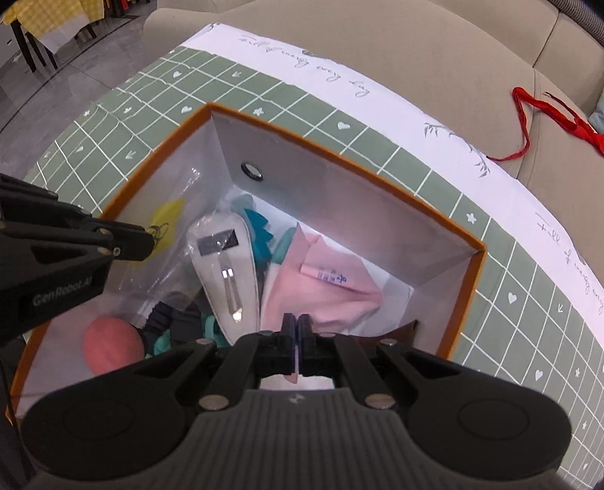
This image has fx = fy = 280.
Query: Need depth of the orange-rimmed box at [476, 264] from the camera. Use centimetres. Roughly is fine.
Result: Looks like 14 cm.
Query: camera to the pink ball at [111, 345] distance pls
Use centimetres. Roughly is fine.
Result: The camera is 16 cm from the pink ball at [111, 345].
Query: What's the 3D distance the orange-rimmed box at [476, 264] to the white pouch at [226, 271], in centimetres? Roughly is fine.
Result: I get 18 cm.
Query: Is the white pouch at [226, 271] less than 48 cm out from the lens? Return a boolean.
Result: true
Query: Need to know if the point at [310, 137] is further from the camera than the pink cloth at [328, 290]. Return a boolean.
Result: true
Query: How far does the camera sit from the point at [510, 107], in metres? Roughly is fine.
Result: Approximately 0.36 m.
